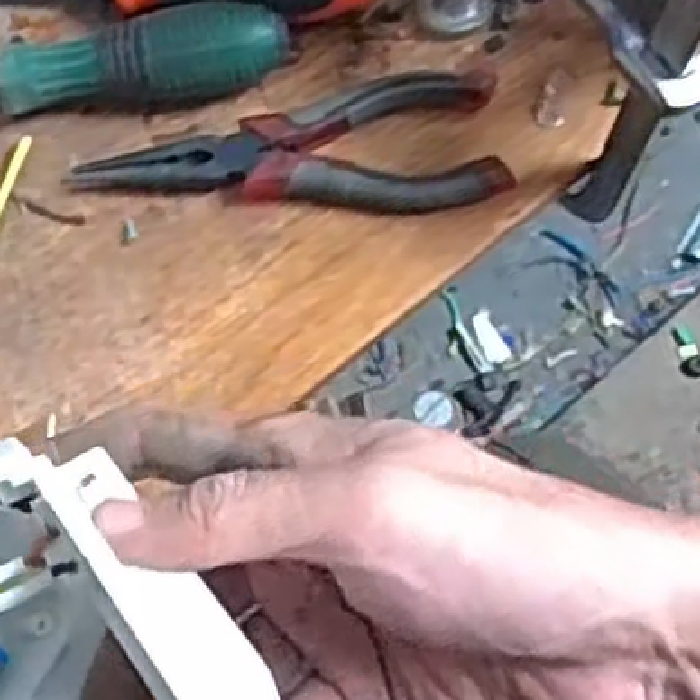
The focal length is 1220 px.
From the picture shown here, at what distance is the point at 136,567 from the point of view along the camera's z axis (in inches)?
10.74

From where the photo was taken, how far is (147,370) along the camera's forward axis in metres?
0.426

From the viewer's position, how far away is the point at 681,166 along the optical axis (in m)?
1.254

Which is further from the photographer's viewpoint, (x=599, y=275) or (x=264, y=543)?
(x=599, y=275)

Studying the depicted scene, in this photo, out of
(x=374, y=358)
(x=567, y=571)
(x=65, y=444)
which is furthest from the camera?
(x=374, y=358)

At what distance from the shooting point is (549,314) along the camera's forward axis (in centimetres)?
121.3

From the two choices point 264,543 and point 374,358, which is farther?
point 374,358

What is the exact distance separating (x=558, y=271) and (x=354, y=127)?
801 millimetres

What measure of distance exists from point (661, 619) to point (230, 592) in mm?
104

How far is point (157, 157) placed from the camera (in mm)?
440

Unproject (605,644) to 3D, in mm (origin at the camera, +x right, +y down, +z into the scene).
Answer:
(56, 65, 280)

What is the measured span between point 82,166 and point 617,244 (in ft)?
2.837

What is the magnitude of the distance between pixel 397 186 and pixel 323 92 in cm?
6.1

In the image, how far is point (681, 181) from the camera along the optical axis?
125.5 centimetres

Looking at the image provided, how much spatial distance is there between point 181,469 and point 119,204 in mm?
164

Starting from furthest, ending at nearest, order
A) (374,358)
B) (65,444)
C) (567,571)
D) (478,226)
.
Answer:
(374,358) > (478,226) > (65,444) > (567,571)

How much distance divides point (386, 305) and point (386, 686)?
0.162 m

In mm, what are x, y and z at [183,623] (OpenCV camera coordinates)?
(-36, 59, 268)

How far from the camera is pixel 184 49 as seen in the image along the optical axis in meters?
0.440

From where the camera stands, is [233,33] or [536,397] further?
[536,397]

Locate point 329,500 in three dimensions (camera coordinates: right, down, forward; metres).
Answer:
(-0.005, 0.032, 0.268)

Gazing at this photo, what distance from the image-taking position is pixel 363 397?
1166mm

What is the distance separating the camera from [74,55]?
1.438 feet
